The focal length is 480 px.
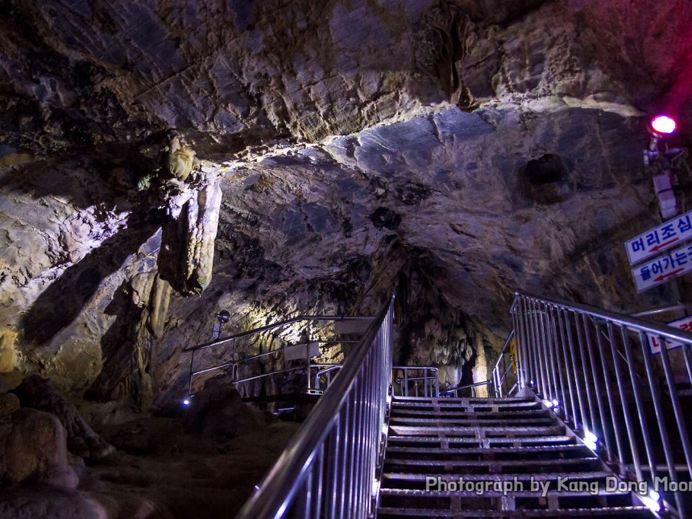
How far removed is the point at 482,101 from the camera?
565 centimetres

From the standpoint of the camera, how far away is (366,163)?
305 inches

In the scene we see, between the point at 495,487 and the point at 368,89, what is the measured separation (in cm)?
438

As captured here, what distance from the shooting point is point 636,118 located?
19.9ft

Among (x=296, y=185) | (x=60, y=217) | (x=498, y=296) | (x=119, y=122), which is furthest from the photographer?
(x=498, y=296)

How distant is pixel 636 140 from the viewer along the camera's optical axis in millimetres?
6397

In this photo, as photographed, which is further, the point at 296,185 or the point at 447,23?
the point at 296,185

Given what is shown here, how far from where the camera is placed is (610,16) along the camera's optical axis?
4.65 m

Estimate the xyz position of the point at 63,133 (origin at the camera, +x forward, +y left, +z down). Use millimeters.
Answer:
(5982, 3553, -1584)

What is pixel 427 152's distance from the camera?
24.1 ft

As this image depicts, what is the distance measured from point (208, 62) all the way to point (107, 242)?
4.03 metres

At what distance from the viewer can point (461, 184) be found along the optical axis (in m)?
8.14

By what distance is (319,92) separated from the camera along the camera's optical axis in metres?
5.81

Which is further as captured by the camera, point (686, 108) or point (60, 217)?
point (60, 217)

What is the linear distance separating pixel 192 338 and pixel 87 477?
7211mm

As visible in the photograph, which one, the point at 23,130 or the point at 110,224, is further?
the point at 110,224

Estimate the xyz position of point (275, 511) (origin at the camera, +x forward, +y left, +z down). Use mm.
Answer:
(1157, 168, 603)

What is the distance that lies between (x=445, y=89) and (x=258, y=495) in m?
5.25

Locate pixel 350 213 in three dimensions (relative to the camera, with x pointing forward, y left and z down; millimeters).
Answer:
(9734, -93, -930)

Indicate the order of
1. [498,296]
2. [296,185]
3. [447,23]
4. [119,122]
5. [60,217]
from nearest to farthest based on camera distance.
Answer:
[447,23] → [119,122] → [60,217] → [296,185] → [498,296]

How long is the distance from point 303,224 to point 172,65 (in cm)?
470

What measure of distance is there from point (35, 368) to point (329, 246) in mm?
6061

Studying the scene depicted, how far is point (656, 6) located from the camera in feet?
14.8
